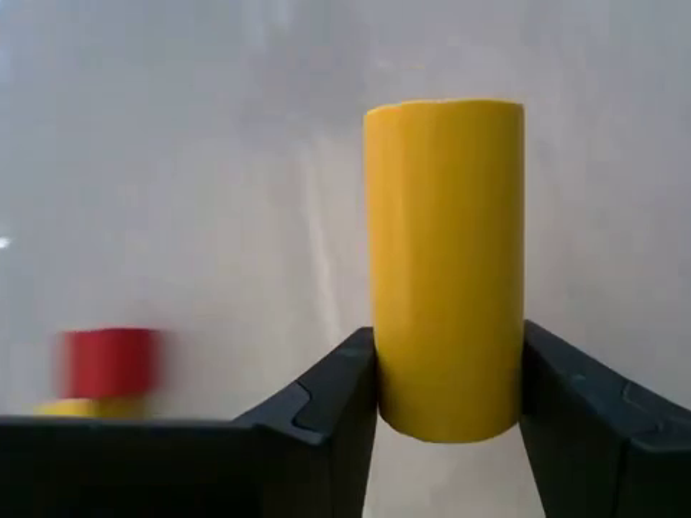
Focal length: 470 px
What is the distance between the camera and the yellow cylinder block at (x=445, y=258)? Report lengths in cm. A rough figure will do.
Estimated at 8 cm.

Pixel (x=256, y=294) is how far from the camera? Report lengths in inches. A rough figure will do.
I'd estimate 9 in.

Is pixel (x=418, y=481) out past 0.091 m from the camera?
Yes

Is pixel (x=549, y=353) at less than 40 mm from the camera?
No

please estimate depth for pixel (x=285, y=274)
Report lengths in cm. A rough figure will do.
It's roughly 23 cm from the lens.

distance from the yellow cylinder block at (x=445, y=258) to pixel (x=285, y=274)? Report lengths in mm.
Straight line: 154 mm.

